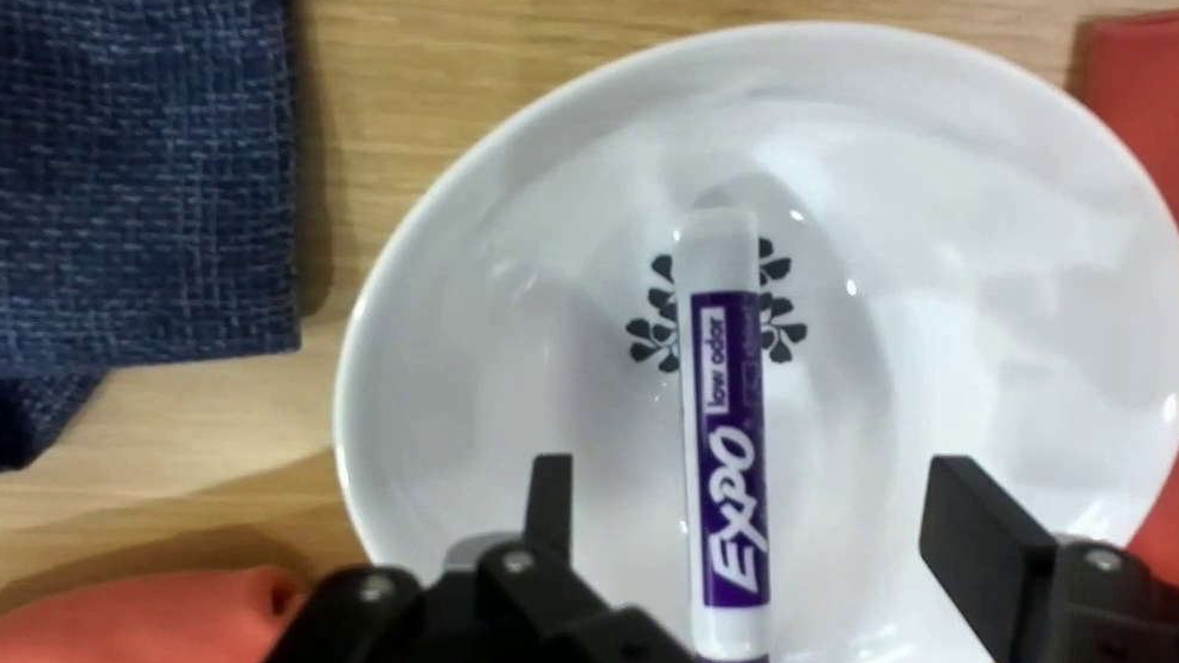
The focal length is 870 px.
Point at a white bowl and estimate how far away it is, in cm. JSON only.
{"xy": [984, 314], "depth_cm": 17.2}
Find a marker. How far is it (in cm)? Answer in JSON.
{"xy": [715, 239], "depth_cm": 18.0}
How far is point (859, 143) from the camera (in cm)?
15.7
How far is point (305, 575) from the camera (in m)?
0.250
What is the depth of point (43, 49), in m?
0.171
